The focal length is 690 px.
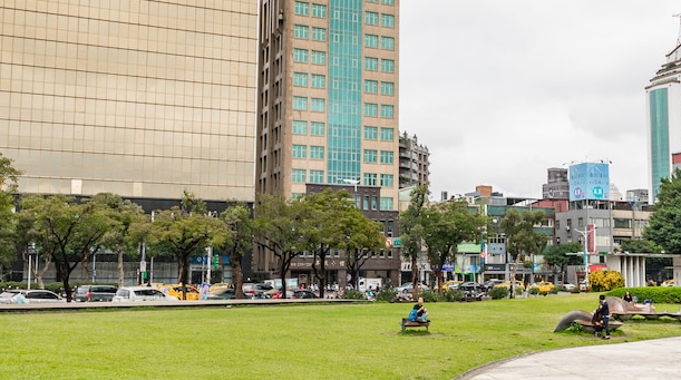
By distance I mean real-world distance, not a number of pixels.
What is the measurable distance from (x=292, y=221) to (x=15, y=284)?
1612 inches

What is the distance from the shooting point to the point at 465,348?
19.3m

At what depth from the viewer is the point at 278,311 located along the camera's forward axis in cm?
3200

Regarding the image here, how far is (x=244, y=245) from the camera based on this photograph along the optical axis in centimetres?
5646

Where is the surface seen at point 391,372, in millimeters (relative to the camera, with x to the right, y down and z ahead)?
(1097, 3911, 14421)

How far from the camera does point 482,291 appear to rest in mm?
57855

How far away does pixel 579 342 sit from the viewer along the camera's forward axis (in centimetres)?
2161

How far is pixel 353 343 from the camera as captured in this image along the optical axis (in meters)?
19.2

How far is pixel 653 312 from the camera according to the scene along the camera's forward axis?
28770mm

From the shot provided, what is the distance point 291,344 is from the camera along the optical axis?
18518 mm

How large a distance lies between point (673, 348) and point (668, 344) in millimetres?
1169

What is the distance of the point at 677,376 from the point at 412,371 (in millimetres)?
5667

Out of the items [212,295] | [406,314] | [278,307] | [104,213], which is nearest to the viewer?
[406,314]

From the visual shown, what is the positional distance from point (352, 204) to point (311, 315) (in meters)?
29.1

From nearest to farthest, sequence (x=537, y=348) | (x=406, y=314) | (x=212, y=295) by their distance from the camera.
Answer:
(x=537, y=348), (x=406, y=314), (x=212, y=295)

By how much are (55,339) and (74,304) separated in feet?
54.3

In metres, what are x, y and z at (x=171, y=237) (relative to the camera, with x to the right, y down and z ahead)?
(-12.35, 3.62, 52.24)

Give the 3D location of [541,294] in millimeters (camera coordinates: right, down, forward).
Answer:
(19030, 9925, 63083)

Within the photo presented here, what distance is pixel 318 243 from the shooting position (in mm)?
52443

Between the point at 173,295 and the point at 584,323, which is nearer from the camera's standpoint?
the point at 584,323

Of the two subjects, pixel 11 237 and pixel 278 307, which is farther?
pixel 11 237

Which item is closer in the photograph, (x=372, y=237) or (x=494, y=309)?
(x=494, y=309)

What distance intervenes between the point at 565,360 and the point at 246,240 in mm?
42659
